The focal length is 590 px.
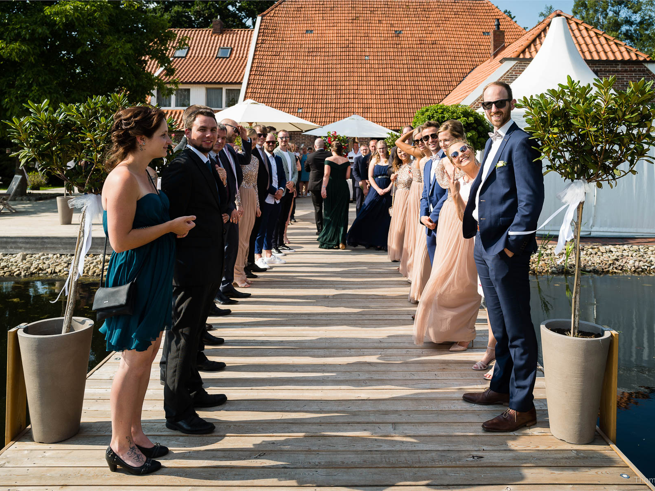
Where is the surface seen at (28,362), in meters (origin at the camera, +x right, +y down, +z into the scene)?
(-1.71, 0.67, 3.37)

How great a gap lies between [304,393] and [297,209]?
1612 centimetres

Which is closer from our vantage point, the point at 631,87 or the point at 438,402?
the point at 631,87

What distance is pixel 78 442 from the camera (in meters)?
3.47

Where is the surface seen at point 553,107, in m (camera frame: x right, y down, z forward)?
(1.35, -0.83, 3.51)

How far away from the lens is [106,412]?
389 centimetres

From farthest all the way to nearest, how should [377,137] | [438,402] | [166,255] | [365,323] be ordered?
[377,137], [365,323], [438,402], [166,255]

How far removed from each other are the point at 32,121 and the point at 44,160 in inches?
9.7

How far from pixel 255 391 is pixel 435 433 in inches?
54.3

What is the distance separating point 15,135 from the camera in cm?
372

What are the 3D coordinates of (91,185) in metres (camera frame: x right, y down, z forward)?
(-1.51, -0.38, 3.77)

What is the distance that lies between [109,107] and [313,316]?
3283mm

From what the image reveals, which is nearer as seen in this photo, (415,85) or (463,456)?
(463,456)

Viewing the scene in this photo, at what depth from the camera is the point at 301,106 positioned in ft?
82.0

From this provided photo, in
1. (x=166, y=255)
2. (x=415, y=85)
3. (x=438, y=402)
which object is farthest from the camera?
(x=415, y=85)

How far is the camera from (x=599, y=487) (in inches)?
117

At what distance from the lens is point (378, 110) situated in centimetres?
2527

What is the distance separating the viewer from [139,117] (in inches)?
115

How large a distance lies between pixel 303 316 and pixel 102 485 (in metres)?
3.57

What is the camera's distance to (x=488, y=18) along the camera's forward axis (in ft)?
98.8

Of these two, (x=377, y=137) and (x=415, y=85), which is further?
(x=415, y=85)

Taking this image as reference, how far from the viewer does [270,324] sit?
609cm

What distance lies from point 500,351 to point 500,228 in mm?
925
